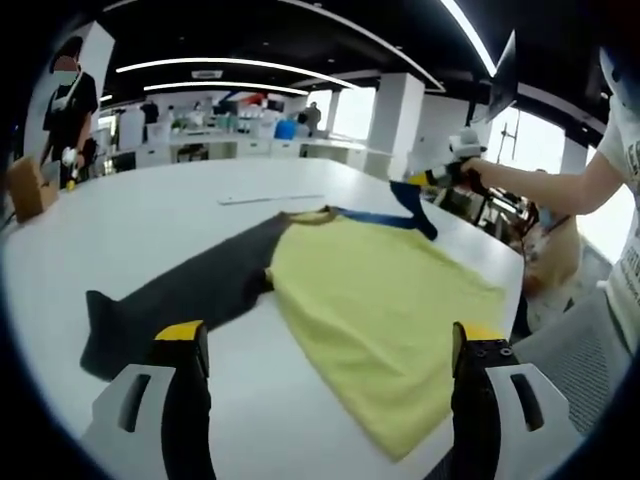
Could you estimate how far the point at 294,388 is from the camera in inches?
5.8in

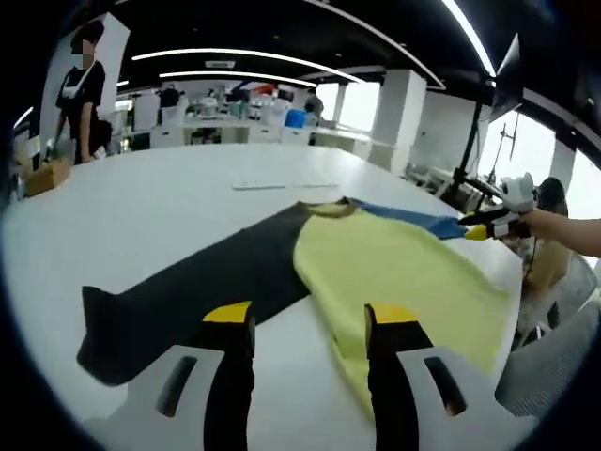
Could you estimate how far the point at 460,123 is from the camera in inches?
129.0in

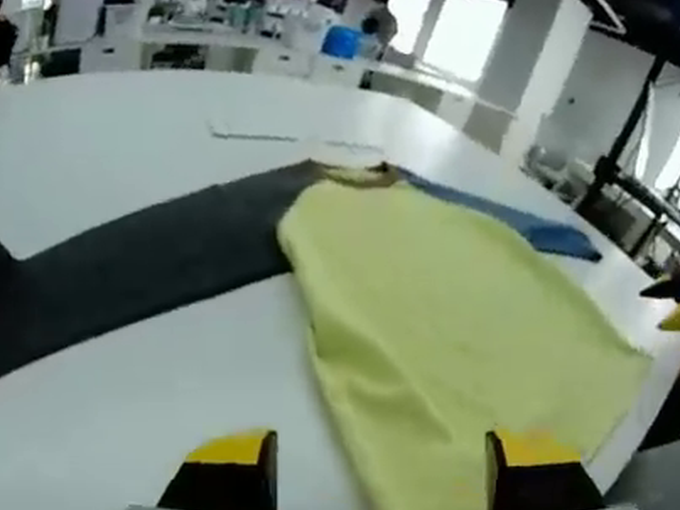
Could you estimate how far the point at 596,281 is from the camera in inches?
16.8in

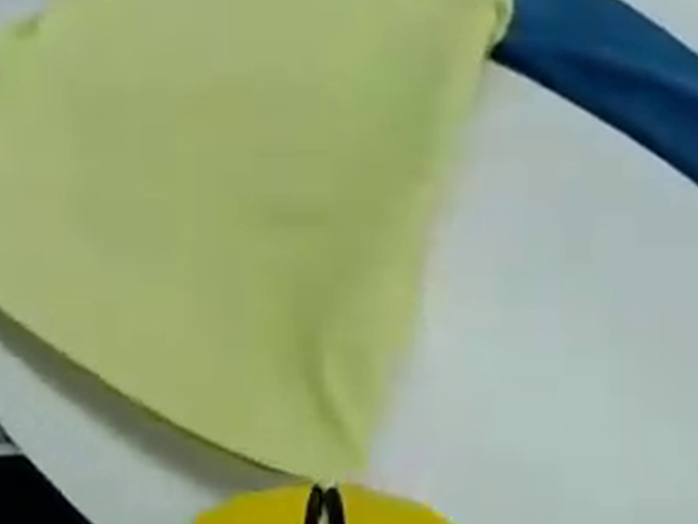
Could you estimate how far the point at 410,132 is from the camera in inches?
8.4in

